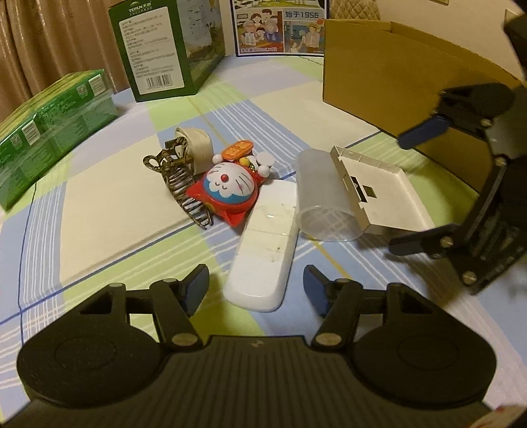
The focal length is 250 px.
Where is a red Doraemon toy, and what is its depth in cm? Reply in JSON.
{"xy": [227, 189], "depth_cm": 17.8}
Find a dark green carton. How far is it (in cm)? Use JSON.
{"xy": [171, 43], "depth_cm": 30.6}
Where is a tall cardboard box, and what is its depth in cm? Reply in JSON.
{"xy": [387, 73], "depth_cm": 22.2}
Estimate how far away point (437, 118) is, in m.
0.16
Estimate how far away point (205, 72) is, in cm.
41.4
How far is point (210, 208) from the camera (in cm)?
19.0
